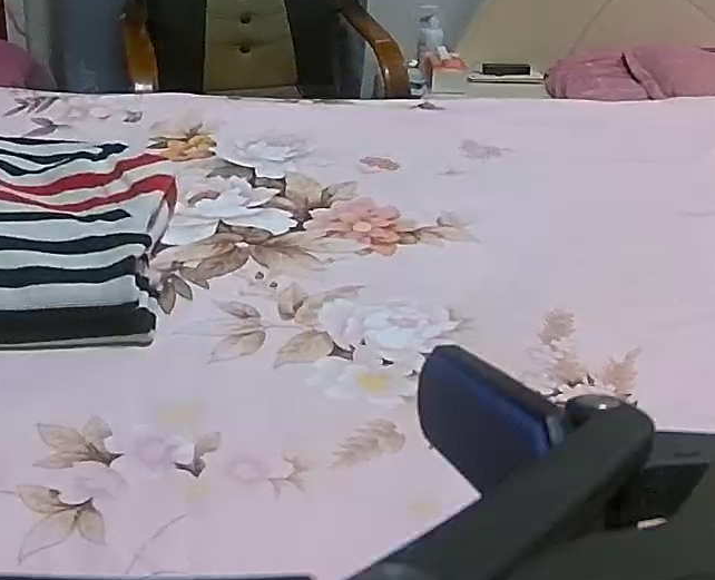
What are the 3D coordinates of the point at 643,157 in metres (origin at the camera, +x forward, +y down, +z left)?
(0.851, -0.130, -0.312)

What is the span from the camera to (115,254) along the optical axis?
0.553 meters

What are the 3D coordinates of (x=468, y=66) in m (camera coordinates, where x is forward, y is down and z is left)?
(2.097, -0.567, -0.301)

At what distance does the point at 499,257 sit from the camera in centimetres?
67.8

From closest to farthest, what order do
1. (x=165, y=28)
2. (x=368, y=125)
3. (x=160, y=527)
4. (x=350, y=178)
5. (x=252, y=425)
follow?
1. (x=160, y=527)
2. (x=252, y=425)
3. (x=350, y=178)
4. (x=368, y=125)
5. (x=165, y=28)

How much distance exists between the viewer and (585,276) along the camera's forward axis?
65.9 centimetres

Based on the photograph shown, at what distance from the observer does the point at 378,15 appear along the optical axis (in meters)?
2.068

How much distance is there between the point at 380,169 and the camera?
79.5 cm

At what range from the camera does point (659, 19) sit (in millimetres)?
2049

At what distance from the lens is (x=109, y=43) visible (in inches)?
74.95

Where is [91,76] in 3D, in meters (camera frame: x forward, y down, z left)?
(1.938, -0.530, 0.655)

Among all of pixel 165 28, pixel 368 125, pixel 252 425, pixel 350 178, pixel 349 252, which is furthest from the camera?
pixel 165 28

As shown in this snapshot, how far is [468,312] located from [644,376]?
0.458 ft

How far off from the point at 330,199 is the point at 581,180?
0.258 m

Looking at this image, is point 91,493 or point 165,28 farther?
point 165,28

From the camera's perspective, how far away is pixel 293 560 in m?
0.413

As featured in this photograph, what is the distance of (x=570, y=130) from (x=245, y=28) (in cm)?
105.2

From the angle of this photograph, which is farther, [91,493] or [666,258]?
[666,258]

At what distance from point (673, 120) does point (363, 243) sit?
480mm

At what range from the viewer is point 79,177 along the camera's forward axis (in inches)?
25.80

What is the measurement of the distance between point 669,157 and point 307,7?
1.144 metres

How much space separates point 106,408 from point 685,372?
0.398 meters

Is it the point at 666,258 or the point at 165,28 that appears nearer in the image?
the point at 666,258
